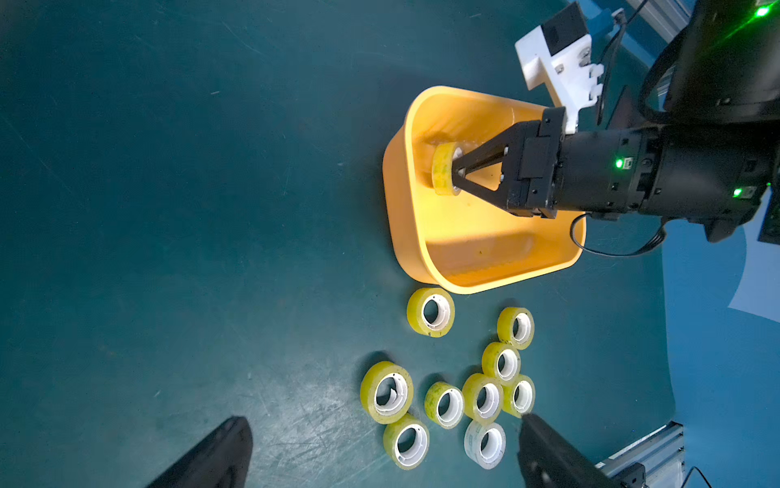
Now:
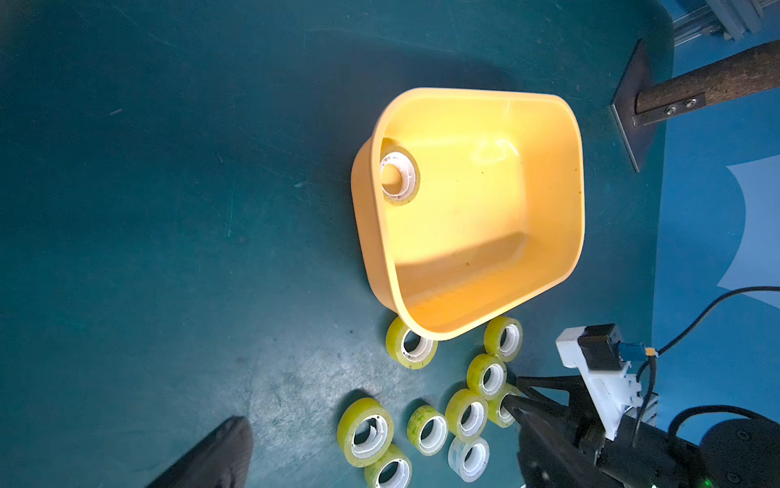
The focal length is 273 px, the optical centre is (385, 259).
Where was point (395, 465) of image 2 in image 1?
[413, 433]
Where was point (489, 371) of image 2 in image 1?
[503, 357]
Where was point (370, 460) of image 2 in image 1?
[391, 418]
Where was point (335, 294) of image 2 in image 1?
[365, 259]
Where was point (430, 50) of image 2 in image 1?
[447, 74]
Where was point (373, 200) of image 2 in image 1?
[404, 165]
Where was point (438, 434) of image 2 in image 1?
[454, 410]
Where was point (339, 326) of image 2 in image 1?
[366, 288]
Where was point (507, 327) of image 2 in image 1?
[519, 317]
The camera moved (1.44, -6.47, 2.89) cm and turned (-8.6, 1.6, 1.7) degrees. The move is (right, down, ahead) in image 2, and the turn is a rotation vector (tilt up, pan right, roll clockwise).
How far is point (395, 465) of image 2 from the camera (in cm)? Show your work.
Match in image 1: (413, 433)
Lens distortion: small, but non-square pixels can throw off triangulation
Estimated depth ≈ 26.7 cm
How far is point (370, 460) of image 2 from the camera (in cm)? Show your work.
Match in image 1: (391, 418)
Lens distortion: small, but non-square pixels can throw off triangulation
Estimated depth ≈ 23.5 cm
